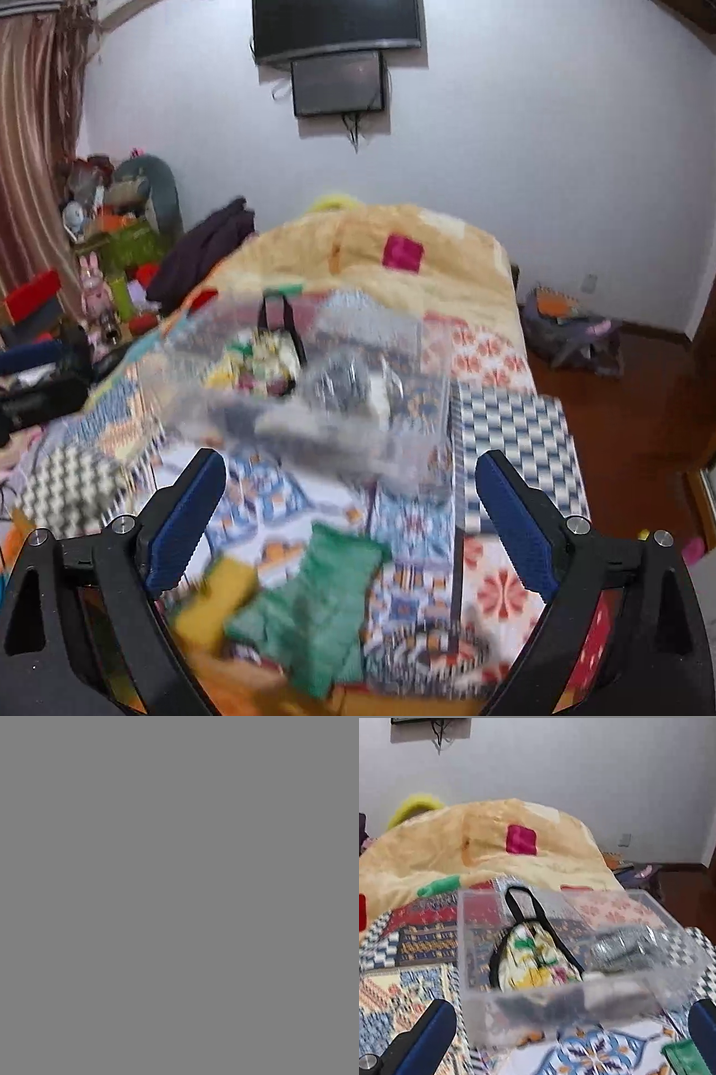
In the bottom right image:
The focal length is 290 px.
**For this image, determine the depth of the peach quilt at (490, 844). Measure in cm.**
72.2 cm.

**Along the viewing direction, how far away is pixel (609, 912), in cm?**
39.3 cm.

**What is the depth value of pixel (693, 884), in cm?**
198.7 cm.

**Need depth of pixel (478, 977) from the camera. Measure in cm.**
30.9 cm.

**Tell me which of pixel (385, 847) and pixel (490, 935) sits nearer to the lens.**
Pixel (490, 935).

